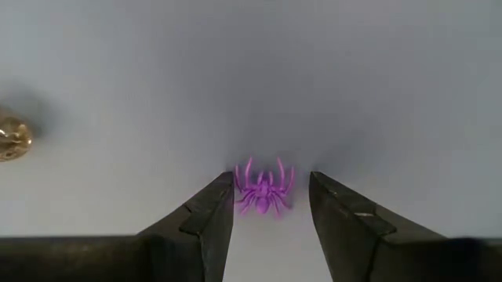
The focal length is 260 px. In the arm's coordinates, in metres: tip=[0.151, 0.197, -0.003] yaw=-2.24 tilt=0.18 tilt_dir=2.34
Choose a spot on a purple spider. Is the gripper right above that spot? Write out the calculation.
Purple spider: pixel (262, 193)
Spot straight below the gripper: (273, 183)
Error right in the picture ~ -0.005 m
Error up in the picture ~ -0.004 m
Picture right, in the arm's axes = (cos(yaw), sin(yaw)) = (cos(-2.24), sin(-2.24)) = (-0.620, -0.784)
Picture up, in the arm's axes = (-sin(yaw), cos(yaw)) = (0.784, -0.620)
Move = error right * picture right + error up * picture up = -0.005 * (-0.620, -0.784) + (-0.004) * (0.784, -0.620) = (0.000, 0.006) m
Target = tip + move = (0.151, 0.197) + (0.000, 0.006) = (0.151, 0.203) m
Length of the move = sqrt(0.000**2 + 0.006**2) = 0.006 m
Lined up (within 0.02 m)? 0.006 < 0.02, so yes
